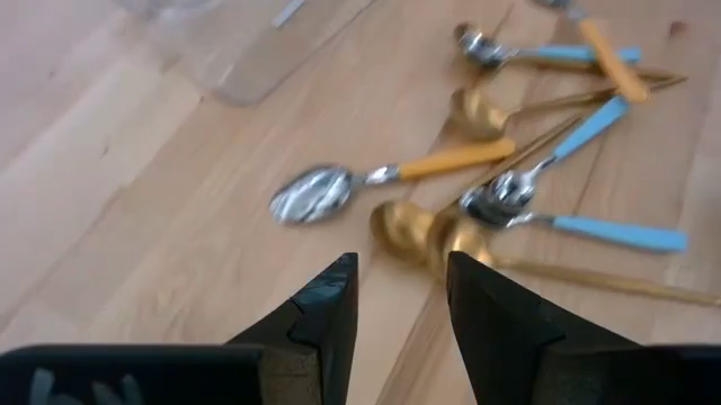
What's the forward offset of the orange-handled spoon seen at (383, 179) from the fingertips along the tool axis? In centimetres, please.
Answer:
16.9 centimetres
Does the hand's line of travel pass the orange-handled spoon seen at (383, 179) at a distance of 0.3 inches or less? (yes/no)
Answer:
No
